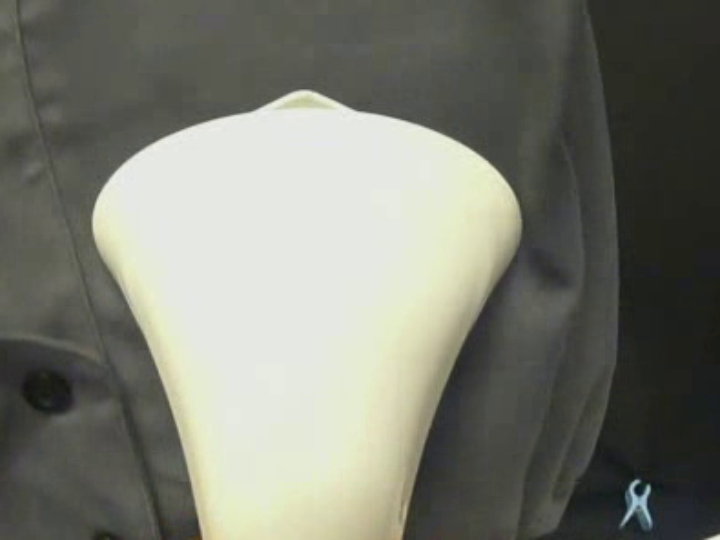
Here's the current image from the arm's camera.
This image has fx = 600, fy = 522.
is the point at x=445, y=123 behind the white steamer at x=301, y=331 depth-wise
Yep
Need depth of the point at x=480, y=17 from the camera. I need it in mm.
Somewhere near 150 millimeters.
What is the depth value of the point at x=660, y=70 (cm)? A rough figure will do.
89 centimeters.
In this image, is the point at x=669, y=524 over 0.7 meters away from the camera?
Yep
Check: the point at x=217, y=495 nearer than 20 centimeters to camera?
Yep
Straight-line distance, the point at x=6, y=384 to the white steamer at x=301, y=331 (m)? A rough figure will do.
My estimate is 0.12 meters.
